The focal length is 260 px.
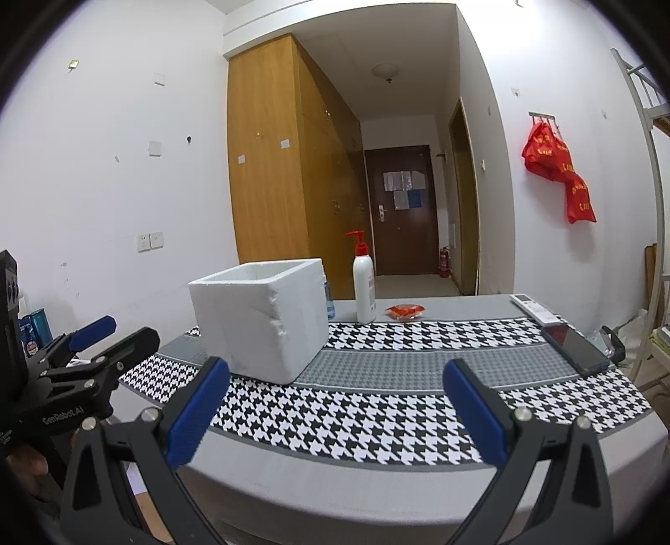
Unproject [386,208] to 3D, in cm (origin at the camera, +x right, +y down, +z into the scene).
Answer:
(80.3, -120.9, 385.4)

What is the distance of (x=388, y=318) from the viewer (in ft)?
1.890

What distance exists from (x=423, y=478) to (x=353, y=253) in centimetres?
268.9

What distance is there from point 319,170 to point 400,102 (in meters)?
2.141

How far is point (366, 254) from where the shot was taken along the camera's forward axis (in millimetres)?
544

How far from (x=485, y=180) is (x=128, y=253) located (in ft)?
7.574

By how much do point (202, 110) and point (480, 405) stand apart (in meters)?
2.005

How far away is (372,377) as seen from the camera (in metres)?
0.364

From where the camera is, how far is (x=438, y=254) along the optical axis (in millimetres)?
3799

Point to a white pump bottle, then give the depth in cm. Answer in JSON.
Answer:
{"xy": [363, 285], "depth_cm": 53.7}

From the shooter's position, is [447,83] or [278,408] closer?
[278,408]

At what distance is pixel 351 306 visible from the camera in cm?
68.1

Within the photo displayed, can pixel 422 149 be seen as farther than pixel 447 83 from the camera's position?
Yes

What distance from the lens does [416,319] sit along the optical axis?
0.545 metres

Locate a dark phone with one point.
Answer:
(576, 350)

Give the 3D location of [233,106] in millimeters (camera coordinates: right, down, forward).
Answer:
(-787, -1377, 1513)

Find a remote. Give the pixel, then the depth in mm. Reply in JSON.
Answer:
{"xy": [534, 310], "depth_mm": 437}

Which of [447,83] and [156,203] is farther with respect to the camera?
[447,83]

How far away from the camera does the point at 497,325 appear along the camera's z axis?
0.451 meters

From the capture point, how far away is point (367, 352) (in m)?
0.441
